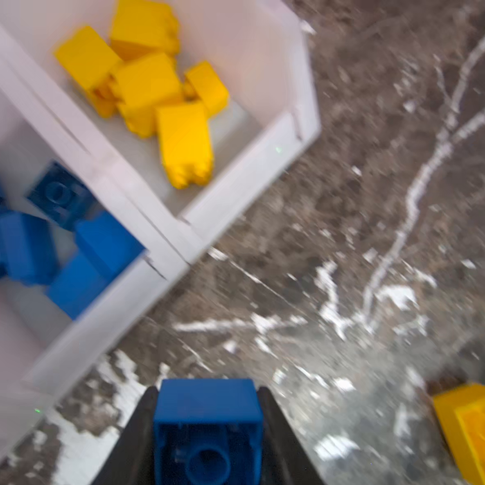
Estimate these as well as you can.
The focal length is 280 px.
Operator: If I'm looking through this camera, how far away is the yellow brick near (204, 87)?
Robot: Approx. 20.0 cm
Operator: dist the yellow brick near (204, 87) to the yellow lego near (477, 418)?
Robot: Approx. 26.6 cm
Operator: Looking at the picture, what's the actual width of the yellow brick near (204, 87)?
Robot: Approx. 2.4 cm
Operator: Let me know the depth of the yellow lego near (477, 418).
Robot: Approx. 16.8 cm
